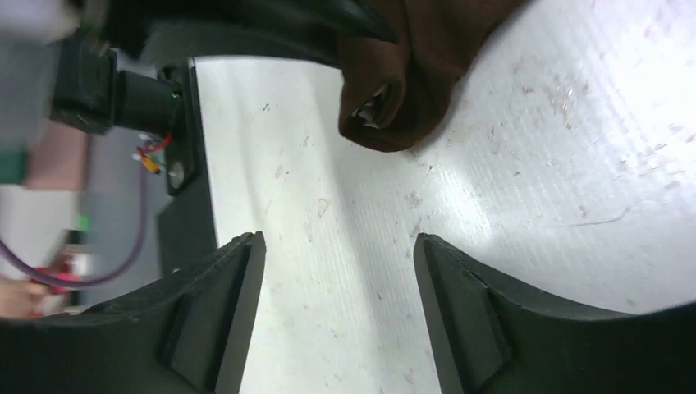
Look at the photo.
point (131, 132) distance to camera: 54.9 cm.
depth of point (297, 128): 27.4 cm.
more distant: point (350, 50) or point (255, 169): Point (255, 169).
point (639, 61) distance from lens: 13.6 cm.
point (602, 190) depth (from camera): 14.1 cm.
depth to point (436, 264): 11.8 cm.
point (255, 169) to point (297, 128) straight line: 6.0 cm.
